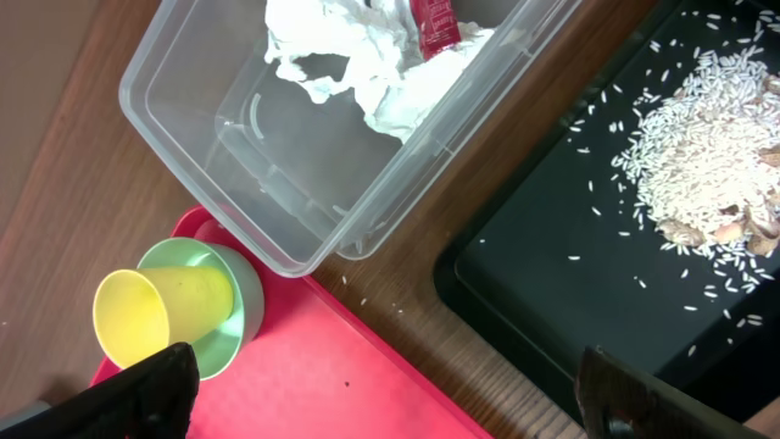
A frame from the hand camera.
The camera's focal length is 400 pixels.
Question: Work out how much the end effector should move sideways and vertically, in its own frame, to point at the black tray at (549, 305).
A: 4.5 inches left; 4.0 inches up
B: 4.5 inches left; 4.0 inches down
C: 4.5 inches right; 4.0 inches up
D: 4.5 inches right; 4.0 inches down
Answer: D

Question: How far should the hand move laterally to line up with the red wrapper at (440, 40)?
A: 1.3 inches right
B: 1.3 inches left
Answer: A

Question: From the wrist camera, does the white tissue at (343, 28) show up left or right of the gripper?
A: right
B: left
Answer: B

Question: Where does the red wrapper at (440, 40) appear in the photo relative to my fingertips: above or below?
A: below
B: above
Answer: B

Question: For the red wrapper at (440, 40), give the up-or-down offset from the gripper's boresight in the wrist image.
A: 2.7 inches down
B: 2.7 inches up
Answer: B

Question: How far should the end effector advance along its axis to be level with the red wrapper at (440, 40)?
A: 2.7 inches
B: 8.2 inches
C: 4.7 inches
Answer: B

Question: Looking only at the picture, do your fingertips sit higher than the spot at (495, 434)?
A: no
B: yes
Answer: B

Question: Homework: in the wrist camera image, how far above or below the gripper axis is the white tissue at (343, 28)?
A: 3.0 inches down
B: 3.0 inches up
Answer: B

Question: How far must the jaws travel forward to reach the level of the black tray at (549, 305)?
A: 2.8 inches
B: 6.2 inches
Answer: B

